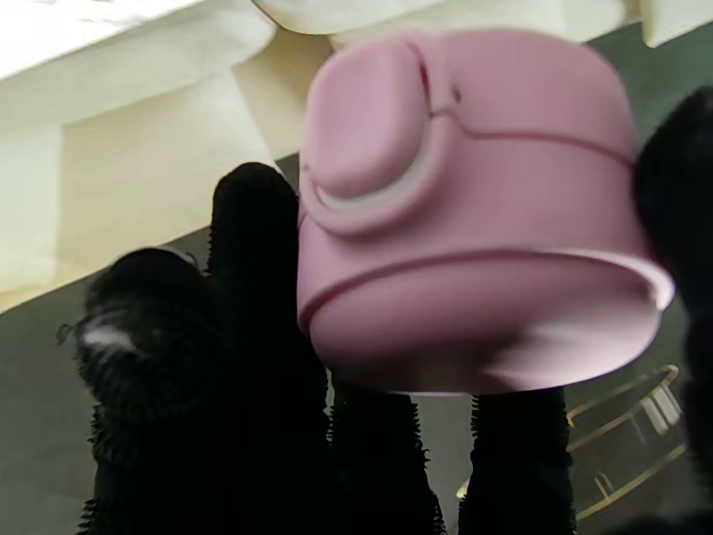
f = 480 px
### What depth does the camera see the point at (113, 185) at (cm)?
50.6

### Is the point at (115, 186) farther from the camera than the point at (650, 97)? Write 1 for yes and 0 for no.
0

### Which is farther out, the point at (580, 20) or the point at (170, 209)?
point at (580, 20)

